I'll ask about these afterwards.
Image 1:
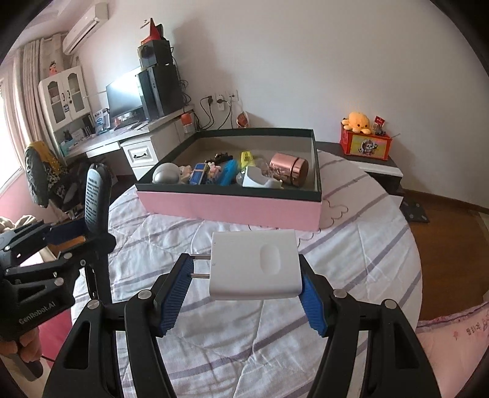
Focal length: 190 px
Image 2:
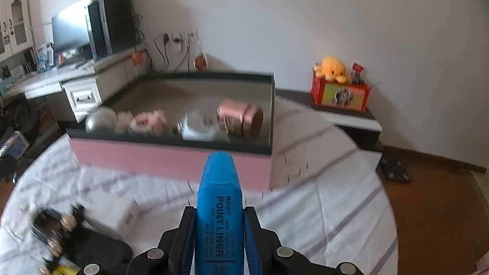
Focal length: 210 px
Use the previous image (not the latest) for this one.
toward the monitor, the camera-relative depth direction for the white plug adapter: farther
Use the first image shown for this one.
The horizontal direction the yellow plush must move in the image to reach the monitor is left.
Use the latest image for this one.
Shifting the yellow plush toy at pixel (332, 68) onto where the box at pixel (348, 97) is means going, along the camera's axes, 11.5 centimetres right, 13.0 centimetres down and 5.3 centimetres forward.
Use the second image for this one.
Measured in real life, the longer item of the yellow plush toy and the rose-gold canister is the yellow plush toy.
